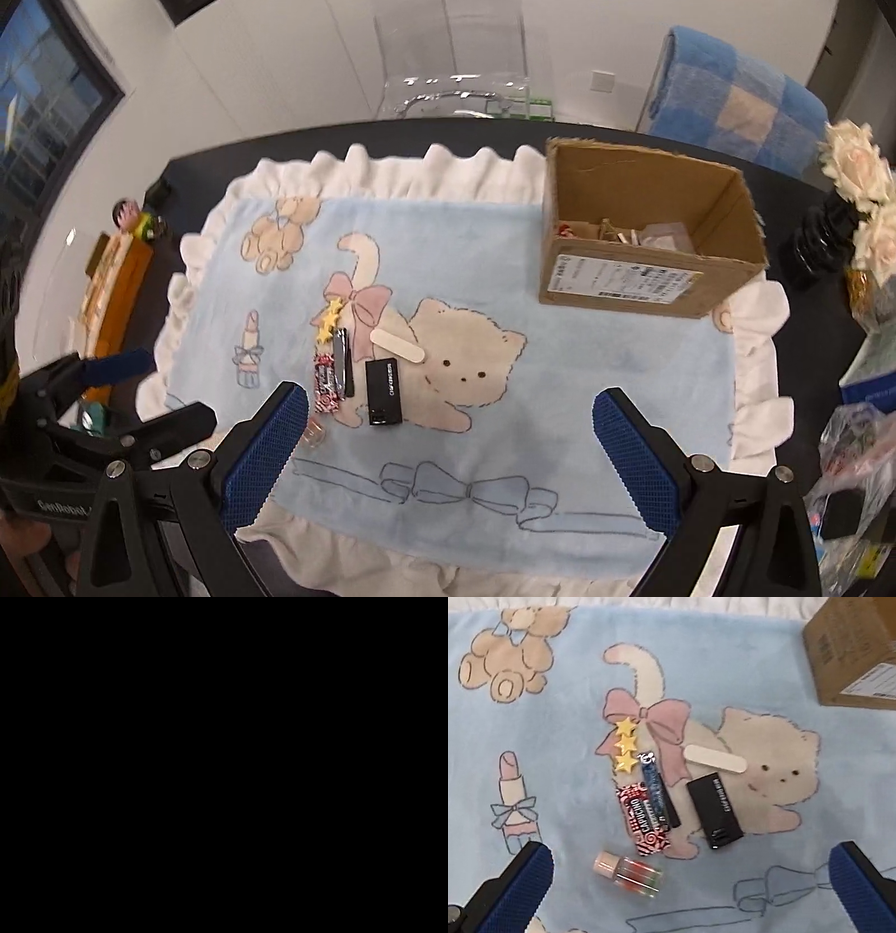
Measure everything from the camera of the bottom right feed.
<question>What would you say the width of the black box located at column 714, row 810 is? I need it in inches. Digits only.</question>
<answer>1.2</answer>
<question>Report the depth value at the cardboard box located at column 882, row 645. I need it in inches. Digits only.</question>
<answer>9.2</answer>
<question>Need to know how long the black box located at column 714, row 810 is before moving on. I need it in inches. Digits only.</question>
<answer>2.5</answer>
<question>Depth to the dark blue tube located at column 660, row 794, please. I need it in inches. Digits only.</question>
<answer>10.7</answer>
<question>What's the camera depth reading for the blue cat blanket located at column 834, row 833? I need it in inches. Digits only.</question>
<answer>11.7</answer>
